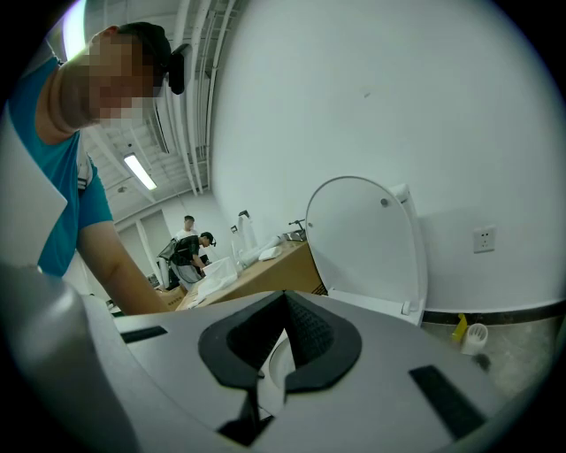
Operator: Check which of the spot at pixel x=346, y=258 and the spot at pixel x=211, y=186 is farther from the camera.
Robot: The spot at pixel x=211, y=186.
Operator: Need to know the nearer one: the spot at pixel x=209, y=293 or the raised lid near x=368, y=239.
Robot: The raised lid near x=368, y=239.
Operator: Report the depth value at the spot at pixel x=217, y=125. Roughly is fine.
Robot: 1.4 m.
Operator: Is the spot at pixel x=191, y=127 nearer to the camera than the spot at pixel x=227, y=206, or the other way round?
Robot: The spot at pixel x=191, y=127.
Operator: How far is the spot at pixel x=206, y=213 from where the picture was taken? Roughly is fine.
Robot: 3.3 m.
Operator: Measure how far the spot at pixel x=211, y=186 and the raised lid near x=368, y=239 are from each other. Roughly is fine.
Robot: 3.6 m.
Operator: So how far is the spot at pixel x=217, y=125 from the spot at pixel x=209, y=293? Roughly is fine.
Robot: 2.0 m.
